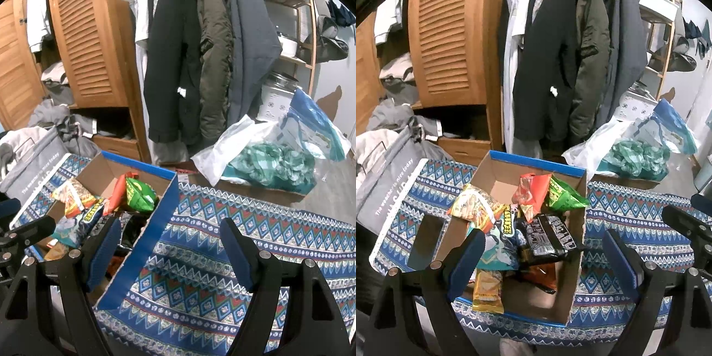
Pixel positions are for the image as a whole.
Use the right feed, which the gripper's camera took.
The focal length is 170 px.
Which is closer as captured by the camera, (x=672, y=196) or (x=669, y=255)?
(x=669, y=255)

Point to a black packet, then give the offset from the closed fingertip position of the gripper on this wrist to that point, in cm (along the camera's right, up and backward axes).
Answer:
(546,238), offset (1.3, -5.4, -11.8)

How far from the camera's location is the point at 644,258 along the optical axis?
32.4 cm

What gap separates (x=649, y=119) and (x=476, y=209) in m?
0.599

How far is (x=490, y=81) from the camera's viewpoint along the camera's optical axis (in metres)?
0.605

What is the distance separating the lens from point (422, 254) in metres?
0.311

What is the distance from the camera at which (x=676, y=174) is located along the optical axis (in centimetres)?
105.1

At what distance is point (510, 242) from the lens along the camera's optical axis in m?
0.250

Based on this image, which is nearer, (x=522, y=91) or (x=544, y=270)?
(x=544, y=270)

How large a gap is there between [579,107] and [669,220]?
1.563 ft

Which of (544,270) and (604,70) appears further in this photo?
(604,70)

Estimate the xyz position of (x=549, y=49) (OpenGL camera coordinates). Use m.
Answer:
(0.042, 0.410, -0.419)

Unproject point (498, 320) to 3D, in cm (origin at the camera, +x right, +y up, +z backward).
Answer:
(-7.4, -27.2, -23.1)

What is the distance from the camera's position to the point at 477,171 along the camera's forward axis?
339 mm

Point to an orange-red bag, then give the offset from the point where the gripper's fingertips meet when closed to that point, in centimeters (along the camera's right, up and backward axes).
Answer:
(533, 192), offset (-0.8, 1.4, -17.3)

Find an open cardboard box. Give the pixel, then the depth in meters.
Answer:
[538,162], 0.362 meters

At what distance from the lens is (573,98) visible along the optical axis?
0.514 metres

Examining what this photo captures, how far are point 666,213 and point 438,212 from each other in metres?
0.478

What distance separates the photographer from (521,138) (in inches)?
24.18

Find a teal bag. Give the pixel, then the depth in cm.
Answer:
(497, 246), 23.9 cm

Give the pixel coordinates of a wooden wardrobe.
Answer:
[448,49]

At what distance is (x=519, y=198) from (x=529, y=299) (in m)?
0.213

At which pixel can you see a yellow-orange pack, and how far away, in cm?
[475, 208], 25.8 cm
